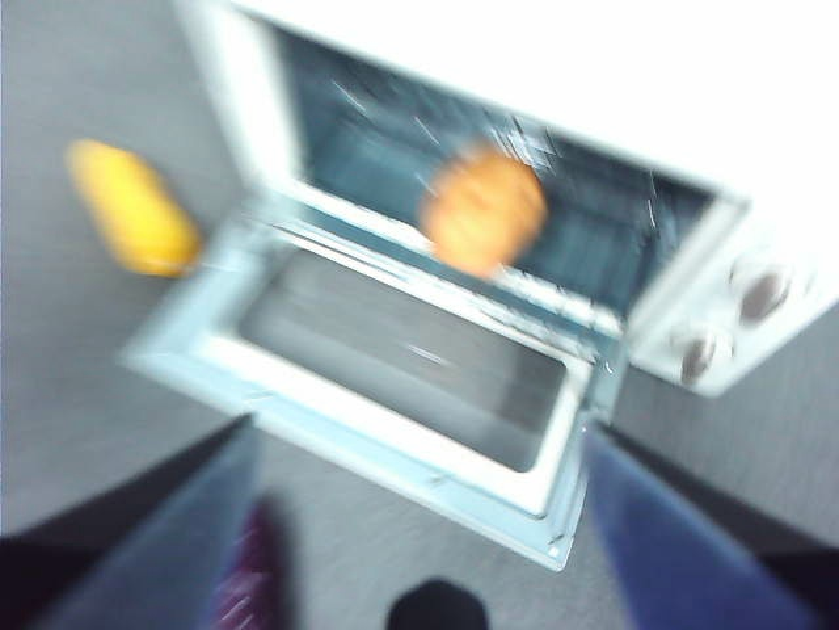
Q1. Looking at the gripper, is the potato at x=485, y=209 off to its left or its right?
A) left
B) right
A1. B)

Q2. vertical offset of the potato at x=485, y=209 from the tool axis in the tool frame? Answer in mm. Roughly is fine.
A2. up: 6 mm

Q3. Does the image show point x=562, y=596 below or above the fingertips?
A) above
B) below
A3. B)

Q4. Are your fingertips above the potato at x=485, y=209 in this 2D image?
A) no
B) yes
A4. A)

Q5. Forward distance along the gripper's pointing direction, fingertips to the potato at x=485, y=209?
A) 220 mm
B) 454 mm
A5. A)

